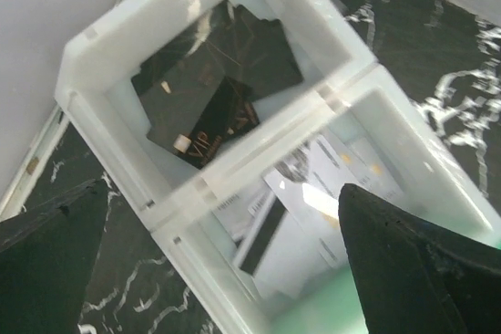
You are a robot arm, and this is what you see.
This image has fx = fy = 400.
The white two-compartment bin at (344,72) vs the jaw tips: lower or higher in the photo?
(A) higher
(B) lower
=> (A)
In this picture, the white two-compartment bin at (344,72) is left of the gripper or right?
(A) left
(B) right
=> (B)
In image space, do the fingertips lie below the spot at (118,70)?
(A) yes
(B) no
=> (A)
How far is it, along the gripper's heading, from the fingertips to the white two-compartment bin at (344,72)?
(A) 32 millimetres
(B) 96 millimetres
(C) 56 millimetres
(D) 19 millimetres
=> (B)
